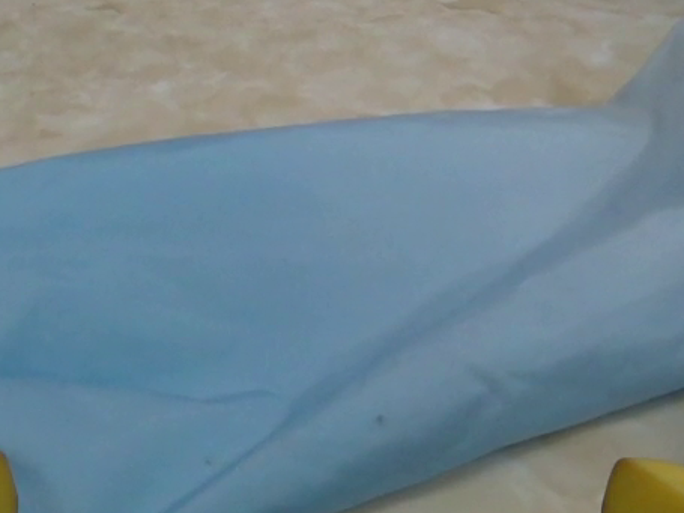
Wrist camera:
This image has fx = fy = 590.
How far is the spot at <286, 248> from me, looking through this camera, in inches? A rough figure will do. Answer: From where the picture was taken, the spot at <286, 248> is about 7in away.
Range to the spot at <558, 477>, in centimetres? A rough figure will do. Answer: Seen from the camera, the spot at <558, 477> lies at a depth of 16cm.
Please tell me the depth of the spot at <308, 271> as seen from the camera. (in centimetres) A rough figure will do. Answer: The spot at <308, 271> has a depth from the camera of 18cm.
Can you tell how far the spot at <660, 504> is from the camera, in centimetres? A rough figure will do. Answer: Looking through the camera, the spot at <660, 504> is about 8cm away.
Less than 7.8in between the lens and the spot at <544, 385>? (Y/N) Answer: Y.
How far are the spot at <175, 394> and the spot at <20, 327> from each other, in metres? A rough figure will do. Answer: Between the spot at <175, 394> and the spot at <20, 327>, the distance is 0.05m.
